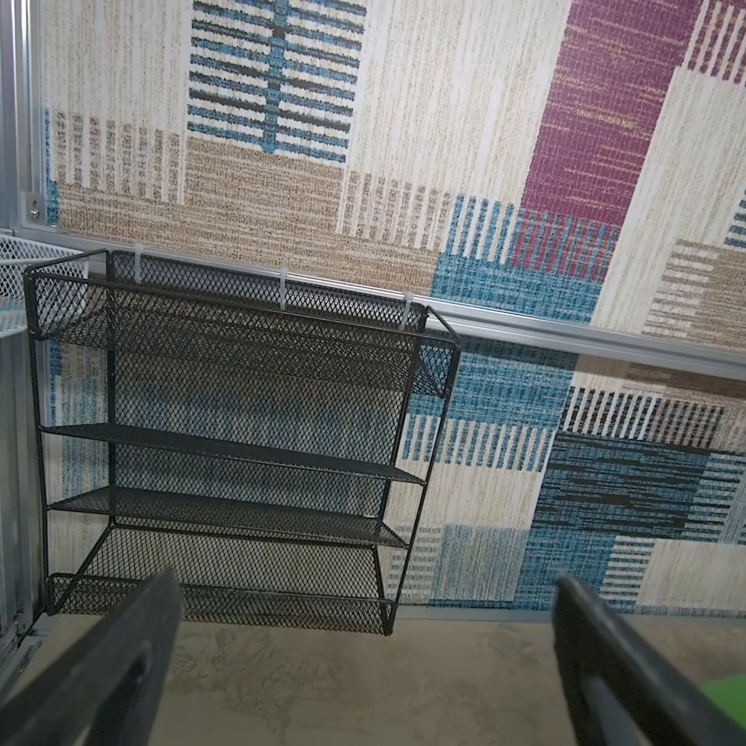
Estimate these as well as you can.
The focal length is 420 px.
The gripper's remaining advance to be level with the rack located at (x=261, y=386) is 14.3 inches.
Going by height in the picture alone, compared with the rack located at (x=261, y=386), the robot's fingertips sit lower.
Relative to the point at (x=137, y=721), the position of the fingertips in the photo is higher.
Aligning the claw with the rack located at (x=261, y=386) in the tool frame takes 4.9 inches left and 6.2 inches down.
